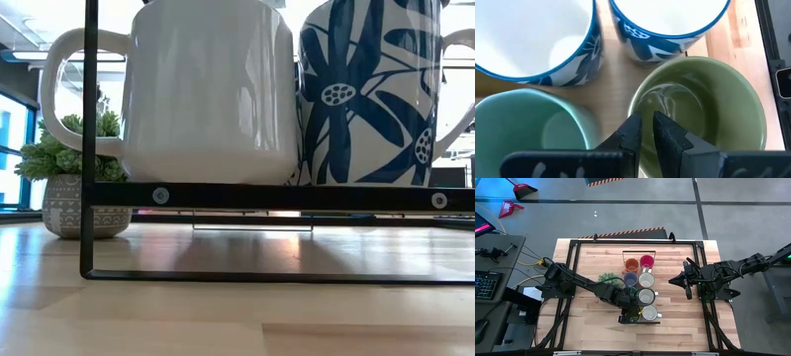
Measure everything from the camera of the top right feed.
Query: Based on this wrist cam shot, is the olive-green mug at 697,109 left of where the TCP is now?
[A] Yes
[B] No
Result: [B]
Query: how much do i slide the jaws over and up or down so they're lined up on the teal mug at 529,129
[A] left 111 millimeters / down 32 millimeters
[B] left 111 millimeters / up 32 millimeters
[C] right 111 millimeters / down 32 millimeters
[D] right 111 millimeters / up 32 millimeters
Result: [A]
Query: Range to the olive-green mug at 697,109?
[A] 187 millimeters
[B] 118 millimeters
Result: [A]
